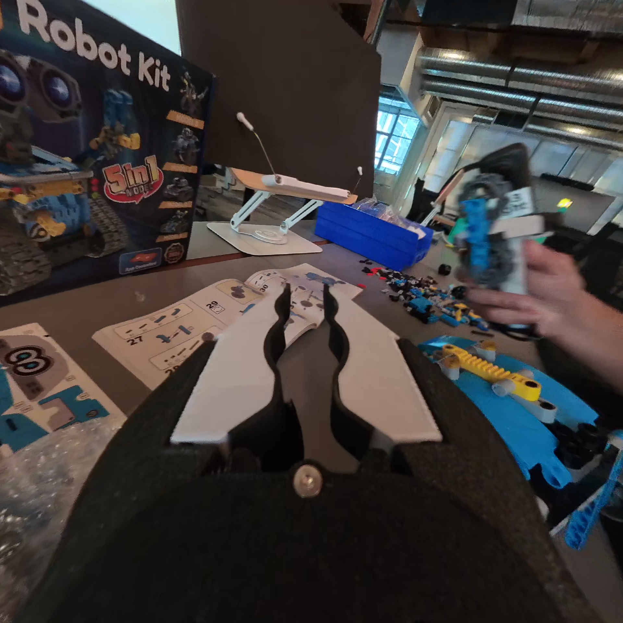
which nearer the open instruction booklet @ (189, 323) or the white stand @ (260, 245) = the open instruction booklet
which nearer the yellow toothed bar @ (488, 370) or the blue bin @ (367, 232) = the yellow toothed bar
which nearer the dark kit box @ (85, 152) or point (351, 110) = the dark kit box @ (85, 152)
which nearer the sticker sheet @ (36, 381) or point (198, 199) = the sticker sheet @ (36, 381)
which nearer point (614, 560) or point (590, 6) = point (614, 560)
which nearer point (163, 48) or point (351, 147) = point (163, 48)
camera-to-point (442, 306) distance = 0.515 m
